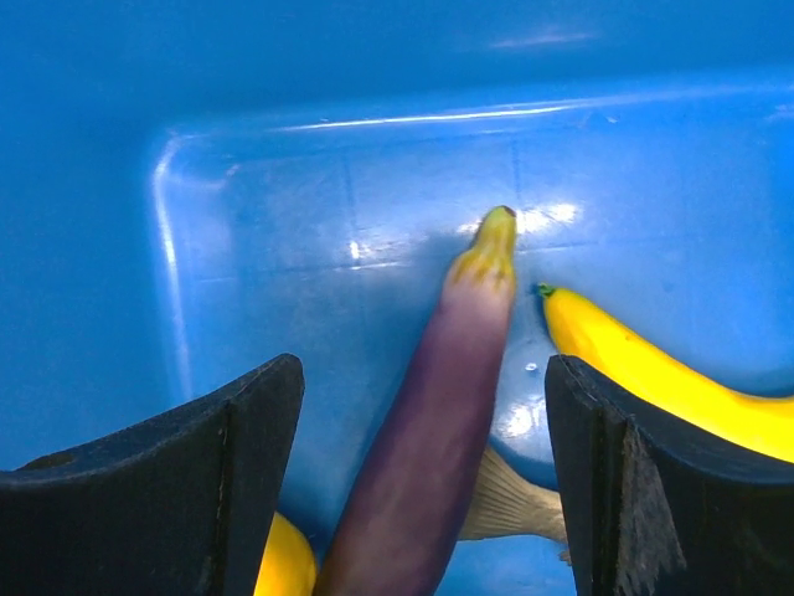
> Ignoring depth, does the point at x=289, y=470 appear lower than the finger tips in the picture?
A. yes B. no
A. yes
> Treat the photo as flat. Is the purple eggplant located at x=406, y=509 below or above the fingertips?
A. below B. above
A. below
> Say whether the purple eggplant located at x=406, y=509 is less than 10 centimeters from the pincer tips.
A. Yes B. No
A. Yes
